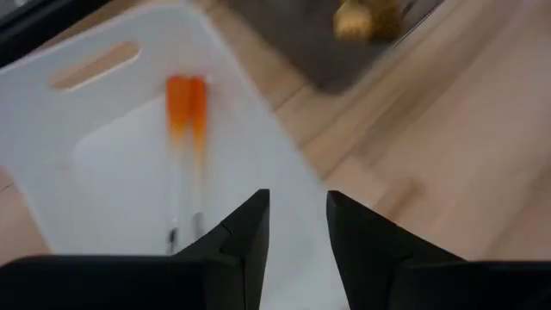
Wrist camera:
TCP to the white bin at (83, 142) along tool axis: 11 cm.
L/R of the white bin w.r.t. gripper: Left.
